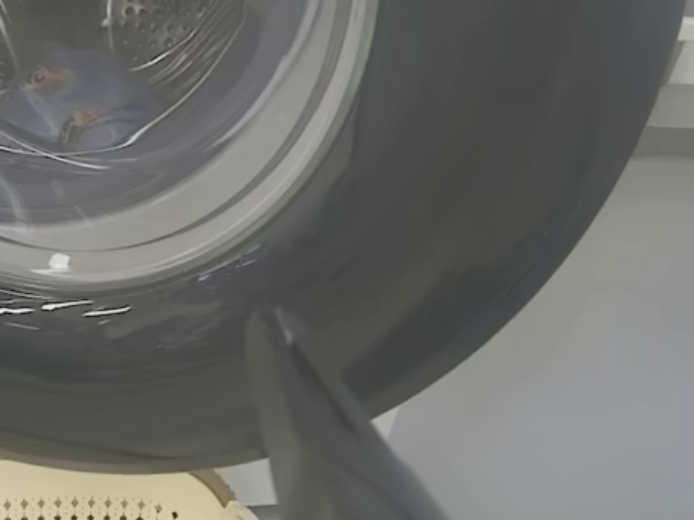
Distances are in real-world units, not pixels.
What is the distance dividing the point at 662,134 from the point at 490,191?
1315mm

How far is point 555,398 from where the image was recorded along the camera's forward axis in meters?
0.88

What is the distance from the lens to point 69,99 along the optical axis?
400 millimetres

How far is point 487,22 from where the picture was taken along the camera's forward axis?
275mm

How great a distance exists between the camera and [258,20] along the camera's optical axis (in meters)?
0.39

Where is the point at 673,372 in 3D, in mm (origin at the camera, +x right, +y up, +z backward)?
(351, -124, -971)

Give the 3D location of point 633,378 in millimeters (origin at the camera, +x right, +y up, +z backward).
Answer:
(302, -129, -943)

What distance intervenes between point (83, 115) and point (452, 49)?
0.22 m

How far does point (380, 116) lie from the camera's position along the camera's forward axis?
308mm

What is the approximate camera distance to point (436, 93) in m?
0.29

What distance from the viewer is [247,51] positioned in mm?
400

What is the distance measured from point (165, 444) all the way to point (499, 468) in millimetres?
474

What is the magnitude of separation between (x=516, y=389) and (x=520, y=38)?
2.129 feet

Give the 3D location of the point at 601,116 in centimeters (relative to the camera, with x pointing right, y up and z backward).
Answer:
(8.2, 4.8, -27.7)

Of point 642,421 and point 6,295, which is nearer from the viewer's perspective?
point 6,295

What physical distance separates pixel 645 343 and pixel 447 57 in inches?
31.41

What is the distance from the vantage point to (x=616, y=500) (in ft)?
2.52

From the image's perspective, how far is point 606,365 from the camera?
37.62 inches

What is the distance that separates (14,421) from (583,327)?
790mm
